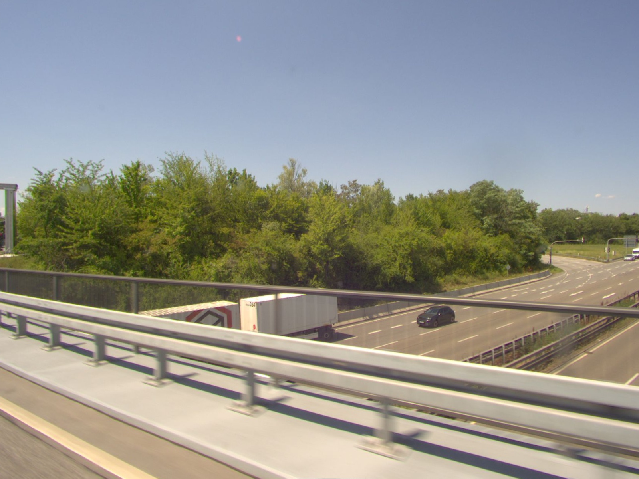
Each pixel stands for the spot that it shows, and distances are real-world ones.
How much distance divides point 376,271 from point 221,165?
19866 millimetres

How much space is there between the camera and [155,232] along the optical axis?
37515 mm

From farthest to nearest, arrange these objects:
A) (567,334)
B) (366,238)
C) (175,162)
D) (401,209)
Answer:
(401,209) → (366,238) → (175,162) → (567,334)

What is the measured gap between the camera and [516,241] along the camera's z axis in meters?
68.8

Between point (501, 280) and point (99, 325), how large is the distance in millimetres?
61825

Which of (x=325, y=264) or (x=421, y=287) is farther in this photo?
(x=421, y=287)

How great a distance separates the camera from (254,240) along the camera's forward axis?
130ft

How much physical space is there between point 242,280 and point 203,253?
645 cm

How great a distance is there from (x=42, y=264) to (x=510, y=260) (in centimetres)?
6264

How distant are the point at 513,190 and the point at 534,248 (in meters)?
12.3

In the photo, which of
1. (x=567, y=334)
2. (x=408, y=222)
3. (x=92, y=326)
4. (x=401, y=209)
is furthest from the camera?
(x=401, y=209)

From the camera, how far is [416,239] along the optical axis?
153ft

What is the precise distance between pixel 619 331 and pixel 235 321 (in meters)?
31.3

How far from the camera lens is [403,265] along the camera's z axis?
46.1m

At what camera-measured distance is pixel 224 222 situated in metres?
44.0

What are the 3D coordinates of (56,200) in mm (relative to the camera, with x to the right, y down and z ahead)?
(-22857, -3297, 34743)

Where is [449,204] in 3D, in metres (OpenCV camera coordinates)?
(22.97, -5.83, 68.64)

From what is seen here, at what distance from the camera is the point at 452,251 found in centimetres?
5461

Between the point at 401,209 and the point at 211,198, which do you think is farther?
the point at 401,209

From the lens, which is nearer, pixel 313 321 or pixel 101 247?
pixel 313 321

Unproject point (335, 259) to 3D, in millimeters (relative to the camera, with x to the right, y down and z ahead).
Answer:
(1688, 2055, 41390)

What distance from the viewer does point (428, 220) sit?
57.9 m

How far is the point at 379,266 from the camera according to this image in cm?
4384
